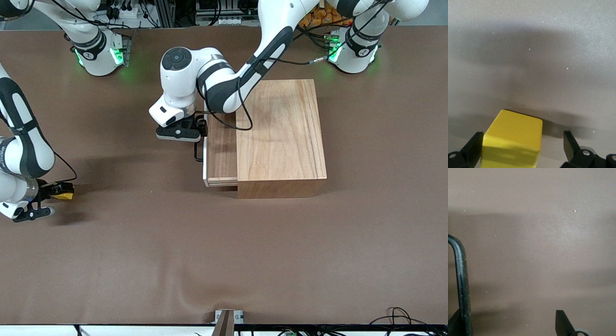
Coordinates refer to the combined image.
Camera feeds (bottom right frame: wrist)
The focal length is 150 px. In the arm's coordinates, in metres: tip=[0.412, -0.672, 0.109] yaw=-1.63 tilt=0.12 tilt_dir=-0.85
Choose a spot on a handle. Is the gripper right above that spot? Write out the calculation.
Handle: pixel (461, 284)
Where the gripper would land: (510, 295)
Offset right in the image: about -0.042 m
Offset up in the image: about 0.045 m
Image right, in the arm's axes = (cos(yaw), sin(yaw)) = (cos(-1.63), sin(-1.63)) = (-0.059, -0.998)
Image up, in the arm's axes = (-sin(yaw), cos(yaw)) = (0.998, -0.059)
Move = offset right * image right + offset up * image up = -0.042 * (-0.059, -0.998) + 0.045 * (0.998, -0.059) = (0.047, 0.039) m
New position = tip + move = (0.412, -0.672) + (0.047, 0.039) = (0.459, -0.633) m
Distance to move = sqrt(0.047^2 + 0.039^2) = 0.061 m
Lined up (within 0.02 m)? 0.061 >= 0.02, so no
